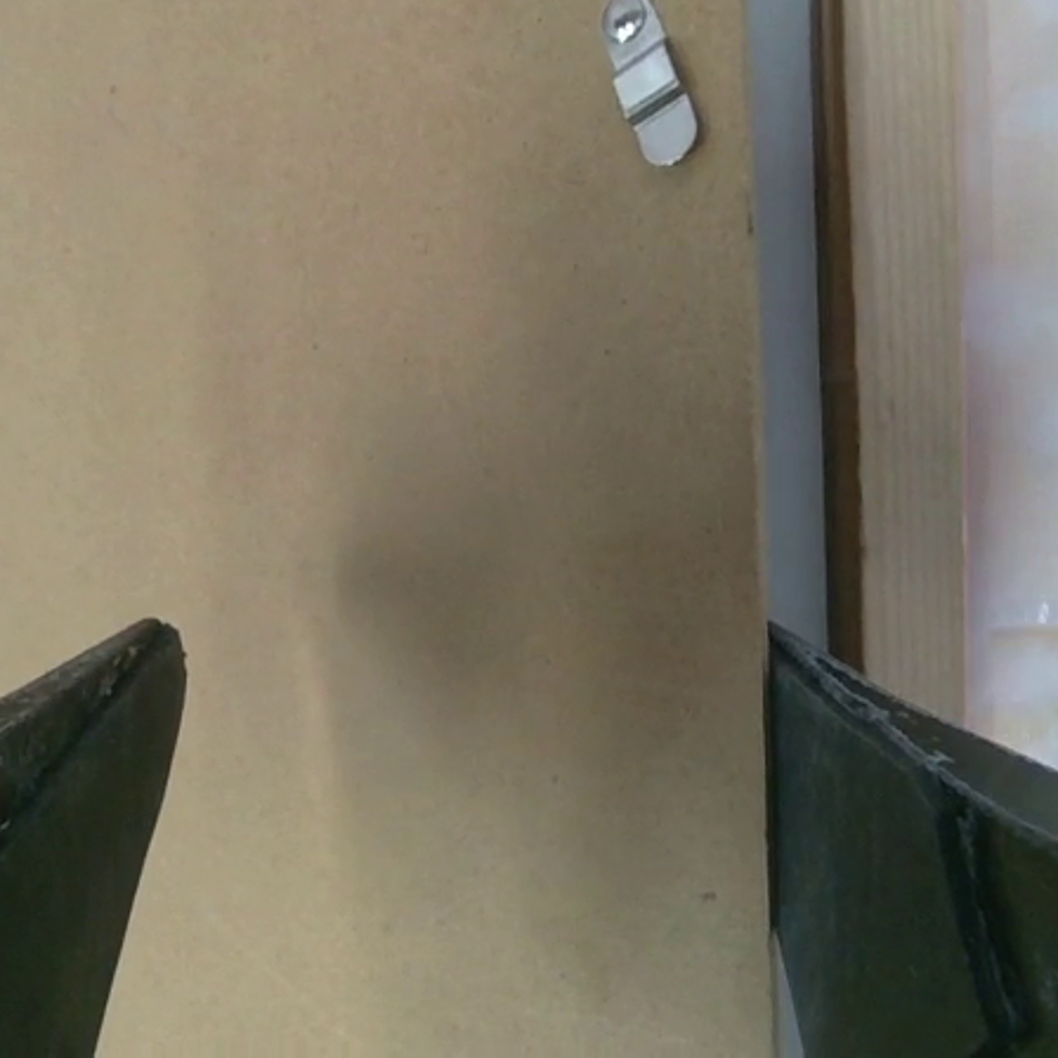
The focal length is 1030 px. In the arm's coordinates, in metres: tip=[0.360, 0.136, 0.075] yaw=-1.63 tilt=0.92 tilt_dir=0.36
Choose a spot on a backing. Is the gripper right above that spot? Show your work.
Backing: at (260, 397)
Spot straight below the gripper: (498, 622)
Gap right in the picture ≈ -0.052 m
Gap up in the picture ≈ 0.037 m
Picture right, in the arm's axes = (cos(yaw), sin(yaw)) = (cos(-1.63), sin(-1.63)) = (-0.059, -0.998)
Picture up, in the arm's axes = (-sin(yaw), cos(yaw)) = (0.998, -0.059)
Move = gap right · picture right + gap up · picture up = -0.052 · (-0.059, -0.998) + 0.037 · (0.998, -0.059) = (0.040, 0.050) m
New position = tip + move = (0.360, 0.136) + (0.040, 0.050) = (0.400, 0.186) m
Length of the move = √(0.040² + 0.050²) = 0.064 m
Lined up (within 0.02 m)? 0.064 ≥ 0.02, so no
